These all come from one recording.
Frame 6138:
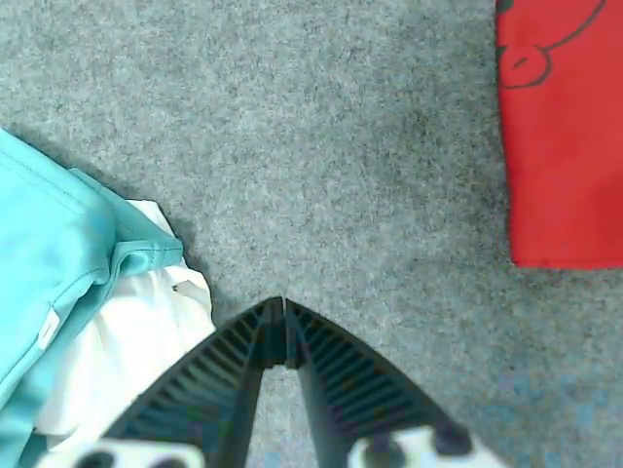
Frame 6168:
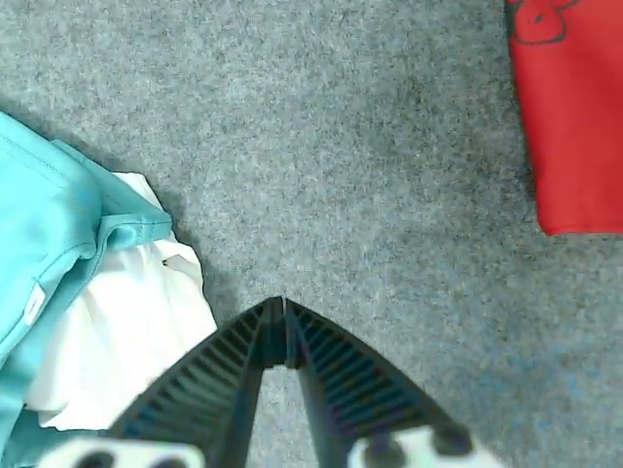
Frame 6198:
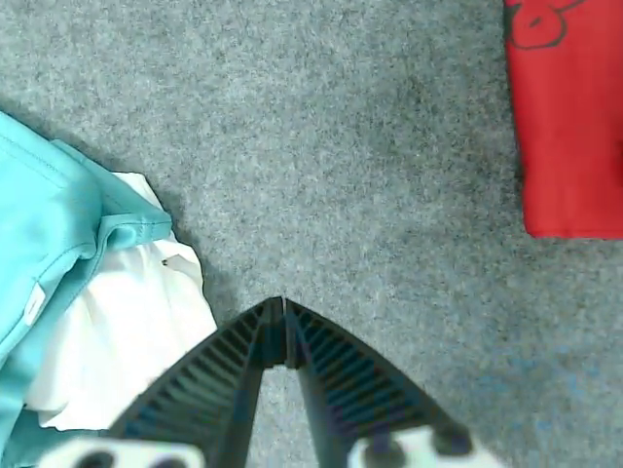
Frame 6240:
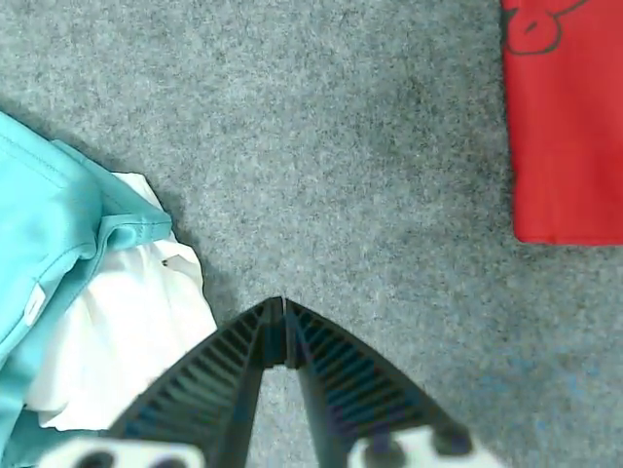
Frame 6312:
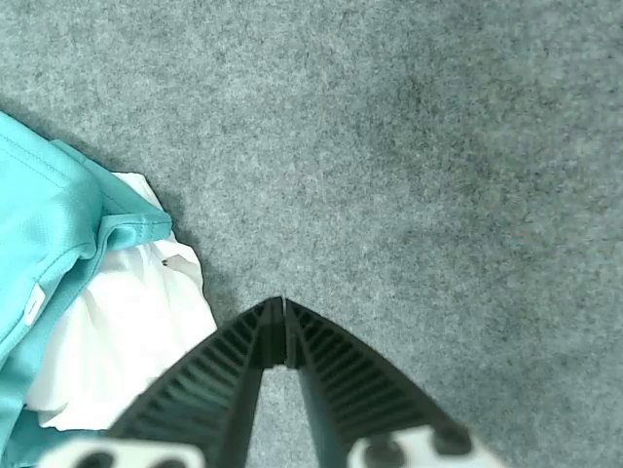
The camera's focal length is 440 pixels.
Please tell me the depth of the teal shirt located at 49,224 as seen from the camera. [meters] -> Approx. 0.202m
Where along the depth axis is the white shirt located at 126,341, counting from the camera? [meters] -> Approx. 0.221m
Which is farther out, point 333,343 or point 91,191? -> Point 91,191
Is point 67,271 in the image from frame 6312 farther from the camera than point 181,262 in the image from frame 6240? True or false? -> False
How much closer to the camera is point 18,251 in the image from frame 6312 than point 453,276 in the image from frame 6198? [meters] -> 0.047m
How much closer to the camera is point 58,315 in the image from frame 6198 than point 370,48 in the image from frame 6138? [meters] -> 0.038m
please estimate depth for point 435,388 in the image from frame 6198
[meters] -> Approx. 0.255m
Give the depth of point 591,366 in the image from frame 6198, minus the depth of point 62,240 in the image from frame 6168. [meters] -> 0.052m
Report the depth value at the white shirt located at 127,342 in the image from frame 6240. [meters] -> Approx. 0.221m
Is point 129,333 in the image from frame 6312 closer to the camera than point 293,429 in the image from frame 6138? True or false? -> True
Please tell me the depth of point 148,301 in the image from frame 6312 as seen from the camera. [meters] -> Approx. 0.222m
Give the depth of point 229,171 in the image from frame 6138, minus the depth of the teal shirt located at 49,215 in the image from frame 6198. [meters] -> 0.049m
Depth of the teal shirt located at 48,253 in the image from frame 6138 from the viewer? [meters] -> Approx. 0.211m
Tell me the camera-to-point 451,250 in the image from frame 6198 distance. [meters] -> Approx. 0.246m
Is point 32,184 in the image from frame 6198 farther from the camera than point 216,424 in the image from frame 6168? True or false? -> True
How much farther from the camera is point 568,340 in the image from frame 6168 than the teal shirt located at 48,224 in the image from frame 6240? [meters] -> 0.046m
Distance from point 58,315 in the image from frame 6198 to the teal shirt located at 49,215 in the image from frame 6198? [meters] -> Approx. 0.047m
